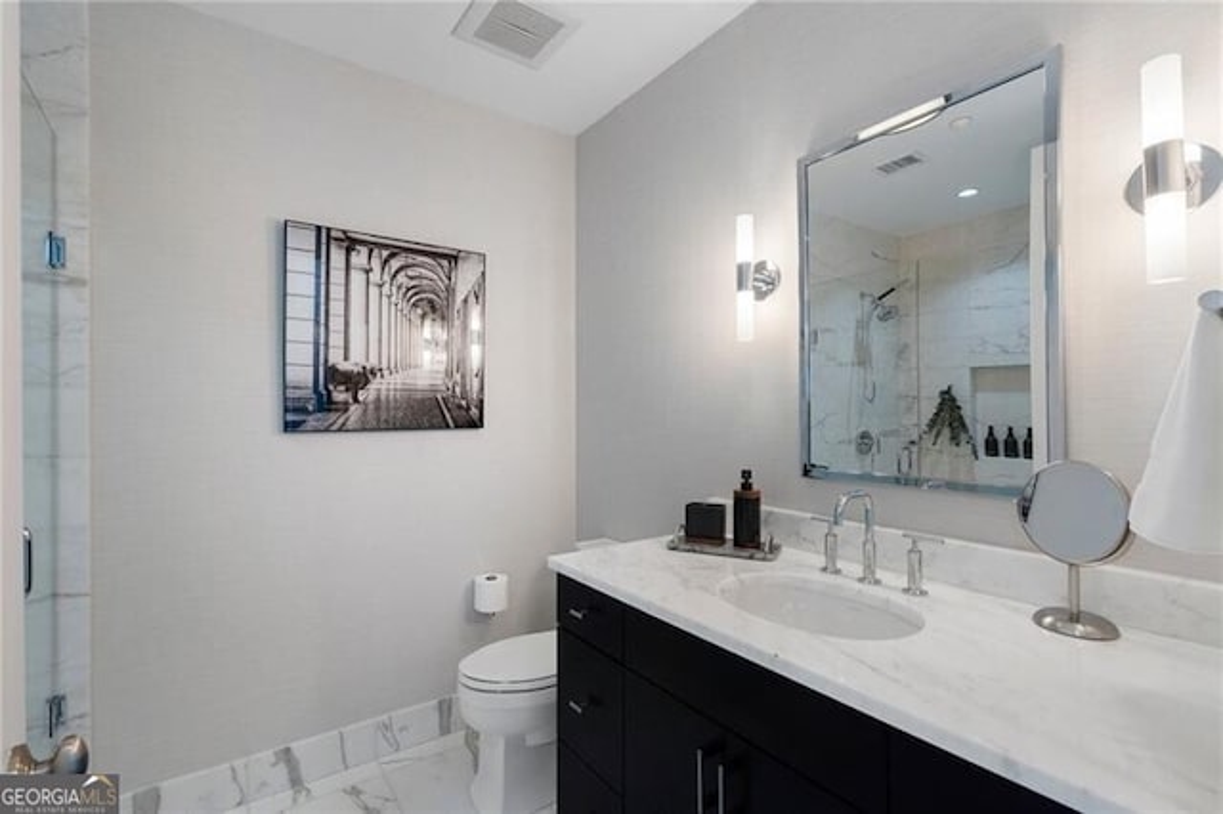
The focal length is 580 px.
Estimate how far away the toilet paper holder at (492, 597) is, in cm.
226.4
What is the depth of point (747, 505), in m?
1.618
